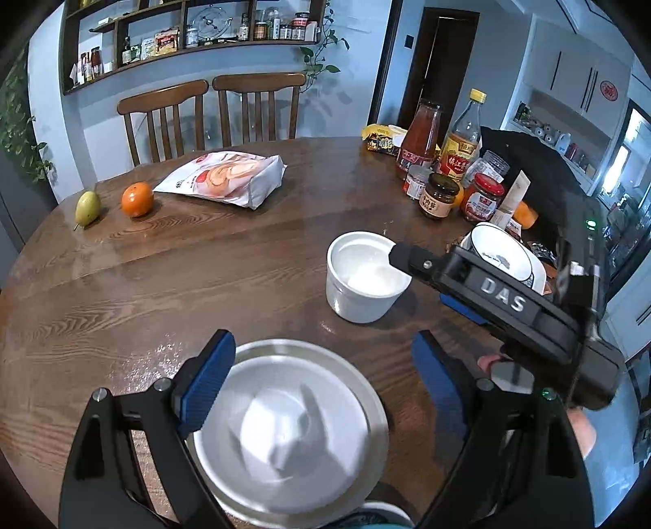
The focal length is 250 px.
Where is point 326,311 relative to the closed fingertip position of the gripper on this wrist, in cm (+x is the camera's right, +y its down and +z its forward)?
(-0.1, 1.4, 13.4)

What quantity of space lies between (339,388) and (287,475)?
8.8cm

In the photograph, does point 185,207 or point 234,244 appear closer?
point 234,244

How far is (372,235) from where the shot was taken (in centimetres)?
26.1

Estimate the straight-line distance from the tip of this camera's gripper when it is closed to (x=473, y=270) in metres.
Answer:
0.081

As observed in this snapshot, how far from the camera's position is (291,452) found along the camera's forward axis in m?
0.155

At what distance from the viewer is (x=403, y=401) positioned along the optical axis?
20.5 cm

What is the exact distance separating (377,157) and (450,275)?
0.534 meters

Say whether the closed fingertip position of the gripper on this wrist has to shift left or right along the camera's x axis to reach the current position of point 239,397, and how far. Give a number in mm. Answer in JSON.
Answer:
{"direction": "left", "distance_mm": 68}

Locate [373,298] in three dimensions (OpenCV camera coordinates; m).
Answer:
(0.039, 0.028, 0.209)

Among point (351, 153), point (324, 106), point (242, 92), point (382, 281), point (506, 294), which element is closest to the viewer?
point (506, 294)

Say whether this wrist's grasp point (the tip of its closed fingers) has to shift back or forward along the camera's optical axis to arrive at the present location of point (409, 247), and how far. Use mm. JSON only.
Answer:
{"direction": "forward", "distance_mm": 24}

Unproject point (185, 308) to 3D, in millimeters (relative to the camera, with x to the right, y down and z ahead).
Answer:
(-155, 47, 239)

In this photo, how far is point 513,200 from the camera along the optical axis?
312 mm

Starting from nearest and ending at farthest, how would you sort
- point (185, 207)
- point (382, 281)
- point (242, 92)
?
point (382, 281), point (185, 207), point (242, 92)

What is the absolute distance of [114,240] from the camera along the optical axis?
28.6 cm

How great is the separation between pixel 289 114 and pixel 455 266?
4.582 feet

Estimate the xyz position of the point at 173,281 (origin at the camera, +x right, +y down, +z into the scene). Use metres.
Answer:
(-0.184, 0.019, 0.260)

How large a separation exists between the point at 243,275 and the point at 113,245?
0.235 meters

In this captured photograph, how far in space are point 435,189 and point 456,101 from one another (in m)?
2.797

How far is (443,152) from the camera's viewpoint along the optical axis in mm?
437

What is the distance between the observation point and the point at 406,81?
2.570 meters

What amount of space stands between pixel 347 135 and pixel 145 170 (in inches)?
52.44

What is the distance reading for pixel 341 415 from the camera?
0.533 feet

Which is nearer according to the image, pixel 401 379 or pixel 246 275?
pixel 401 379

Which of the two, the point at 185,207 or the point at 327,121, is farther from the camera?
the point at 327,121

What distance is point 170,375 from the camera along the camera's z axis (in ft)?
0.615
